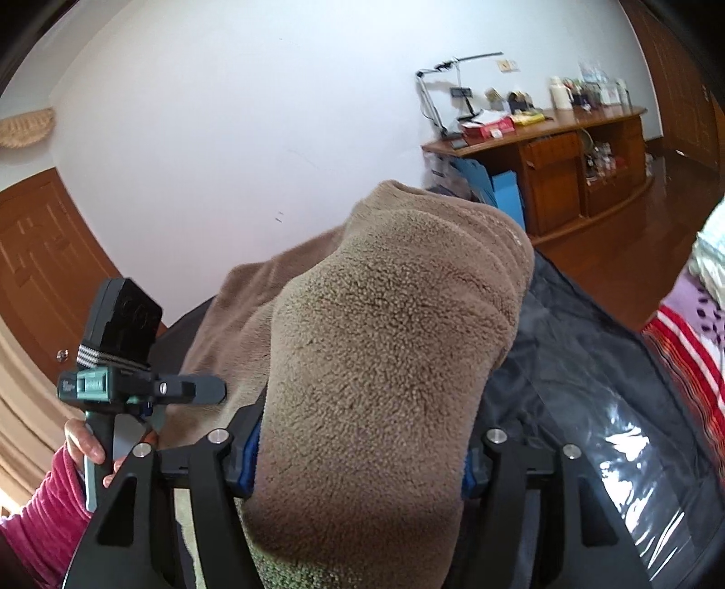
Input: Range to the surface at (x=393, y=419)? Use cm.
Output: The surface at (x=393, y=419) sits about 7 cm away.
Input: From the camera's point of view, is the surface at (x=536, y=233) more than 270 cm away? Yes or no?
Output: no
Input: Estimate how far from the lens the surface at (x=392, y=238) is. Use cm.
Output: About 9 cm from the camera.
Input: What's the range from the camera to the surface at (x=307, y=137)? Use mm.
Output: Around 1262 mm.
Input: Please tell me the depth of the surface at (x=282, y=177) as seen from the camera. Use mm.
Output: Its depth is about 1367 mm.
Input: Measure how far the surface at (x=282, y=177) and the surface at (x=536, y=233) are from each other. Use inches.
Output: approx 55 in
